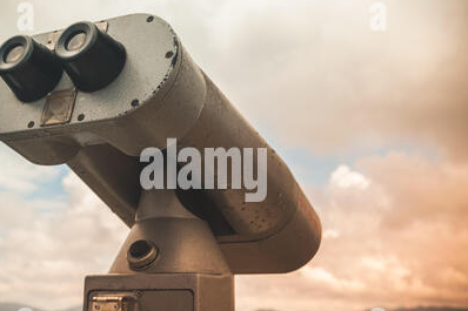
1. Edge to edge, how wide is the binocular lens housing seen at [89, 56]? I need it in meters. Round it. Digits only.
0.06
2. depth from camera for the metal plate seen at [92, 103]
I need it in meters. Round it. Digits only.
0.73
